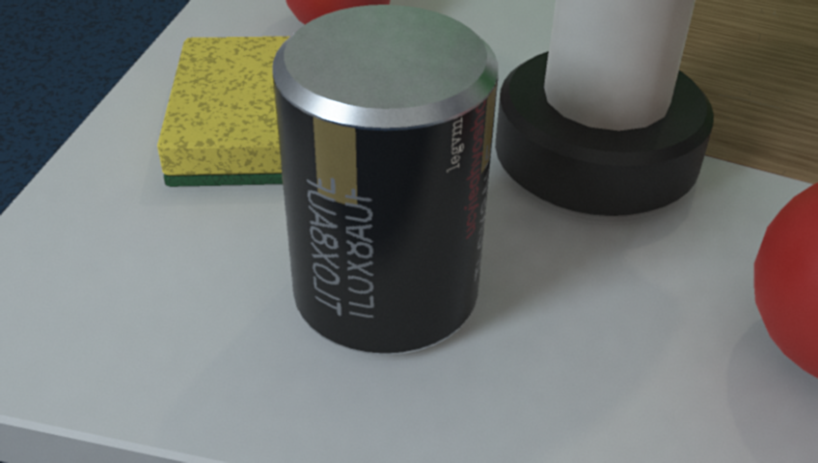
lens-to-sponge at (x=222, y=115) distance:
16.5 in
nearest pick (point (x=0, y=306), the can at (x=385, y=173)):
the can at (x=385, y=173)
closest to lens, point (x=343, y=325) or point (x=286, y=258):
point (x=343, y=325)
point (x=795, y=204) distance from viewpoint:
12.7 in
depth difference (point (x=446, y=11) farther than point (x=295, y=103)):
10.6 in
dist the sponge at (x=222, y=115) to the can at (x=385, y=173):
6.4 in
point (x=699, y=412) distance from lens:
12.8 in
